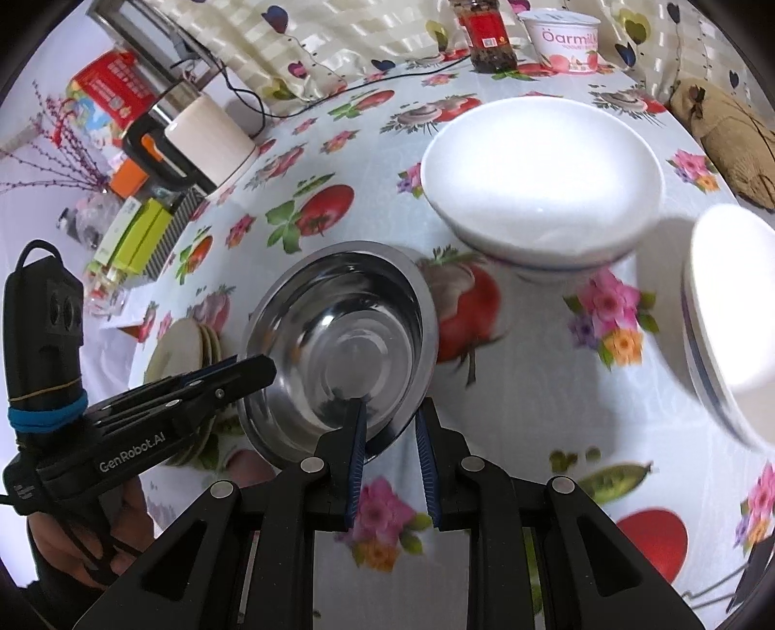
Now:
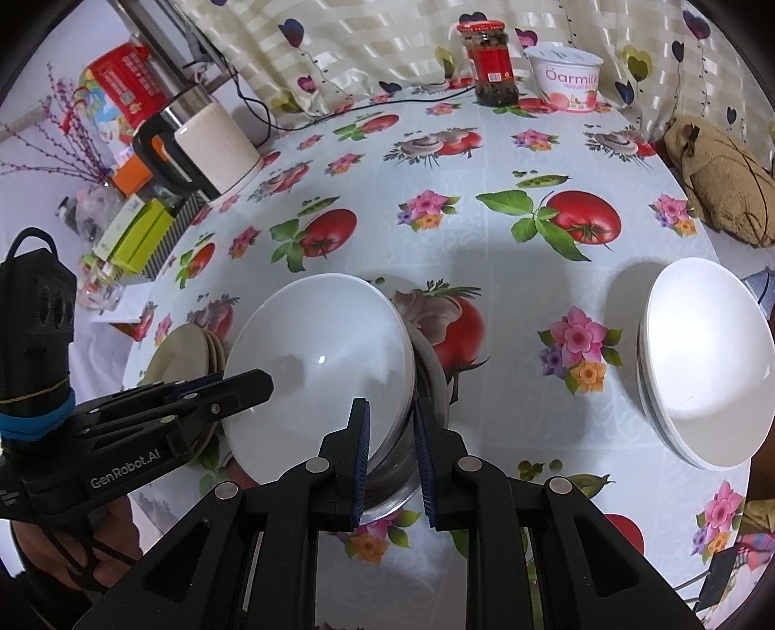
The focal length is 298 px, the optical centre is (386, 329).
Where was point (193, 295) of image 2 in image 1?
[192, 290]
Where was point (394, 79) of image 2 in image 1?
[386, 56]
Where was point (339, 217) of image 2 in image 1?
[336, 193]
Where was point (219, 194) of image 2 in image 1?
[215, 187]
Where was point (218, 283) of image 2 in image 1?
[215, 275]
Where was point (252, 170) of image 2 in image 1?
[247, 159]
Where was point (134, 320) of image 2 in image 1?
[138, 322]
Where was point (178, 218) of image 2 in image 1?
[176, 216]
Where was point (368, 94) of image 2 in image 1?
[362, 74]
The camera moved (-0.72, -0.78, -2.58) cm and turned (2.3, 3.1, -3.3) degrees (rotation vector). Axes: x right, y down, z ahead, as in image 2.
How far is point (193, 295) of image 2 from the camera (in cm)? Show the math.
Match in image 1: (192, 290)
Lens distortion: too large to triangulate
Depth ~ 34.8 cm
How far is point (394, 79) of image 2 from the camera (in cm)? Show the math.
Match in image 1: (386, 56)
Lens distortion: too large to triangulate
Depth ~ 41.4 cm
